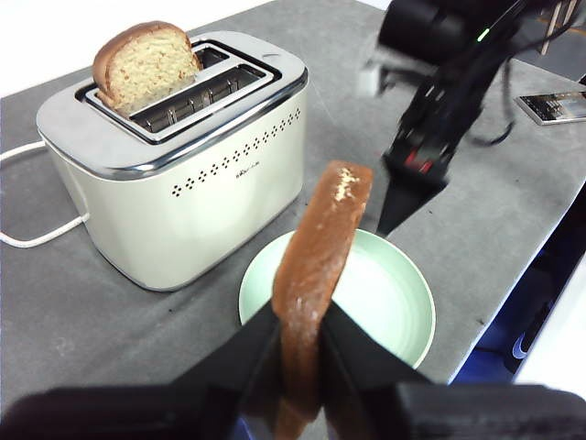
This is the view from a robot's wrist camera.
Q: As a diptych made by cutting this image in two, which panel omits the toaster, left or right?
A: right
Q: Stitching this image onto the left end of a panorama, would the toaster sit nearer the stitch line than the far edge?
A: no
